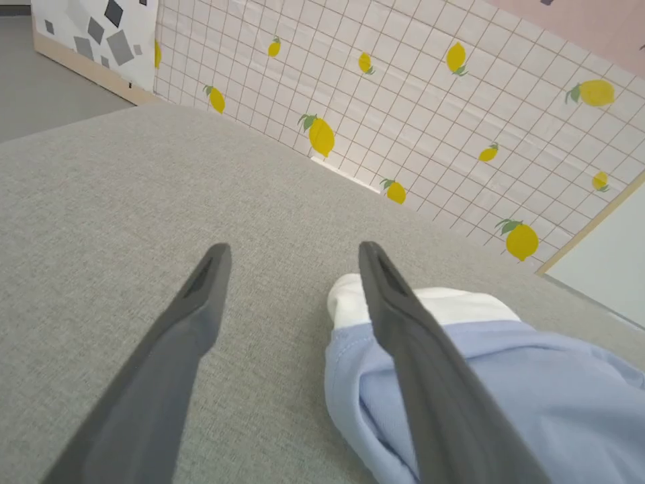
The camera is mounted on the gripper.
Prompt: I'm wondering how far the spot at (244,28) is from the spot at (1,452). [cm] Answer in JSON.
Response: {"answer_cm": 94.5}

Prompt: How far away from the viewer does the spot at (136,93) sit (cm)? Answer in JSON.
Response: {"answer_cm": 99.9}

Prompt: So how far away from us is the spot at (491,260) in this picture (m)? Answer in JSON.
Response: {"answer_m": 0.395}

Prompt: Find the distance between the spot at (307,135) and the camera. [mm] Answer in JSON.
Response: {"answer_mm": 910}

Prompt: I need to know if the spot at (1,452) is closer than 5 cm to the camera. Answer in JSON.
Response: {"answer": false}

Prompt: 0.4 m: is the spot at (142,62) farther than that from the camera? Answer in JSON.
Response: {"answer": true}

